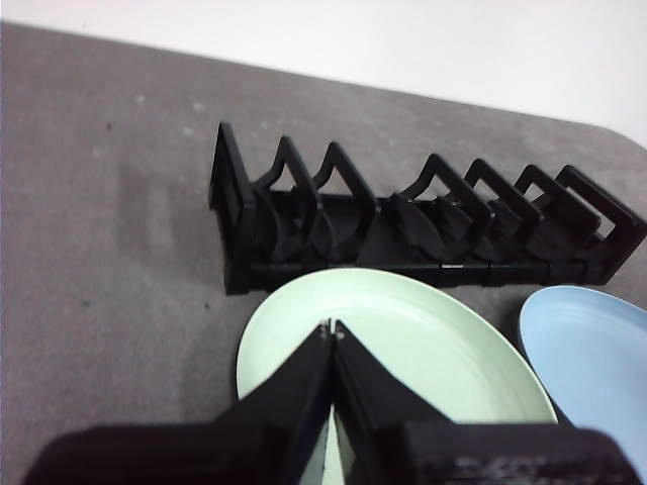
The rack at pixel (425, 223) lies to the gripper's right.
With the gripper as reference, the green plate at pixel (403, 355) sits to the right.
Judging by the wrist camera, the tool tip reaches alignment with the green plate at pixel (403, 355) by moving down.
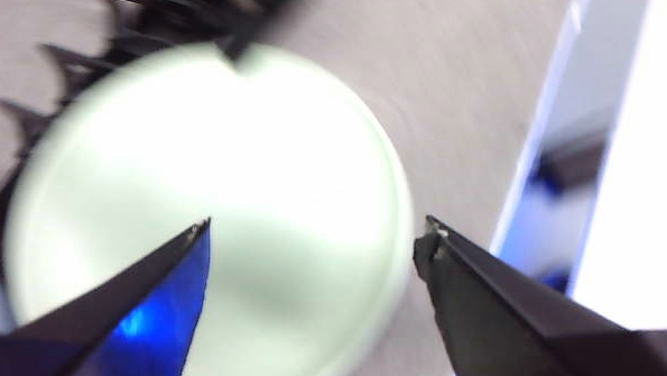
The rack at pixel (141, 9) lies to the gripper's left.
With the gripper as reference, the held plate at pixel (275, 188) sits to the left.
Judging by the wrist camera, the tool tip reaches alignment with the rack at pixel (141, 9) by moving up.
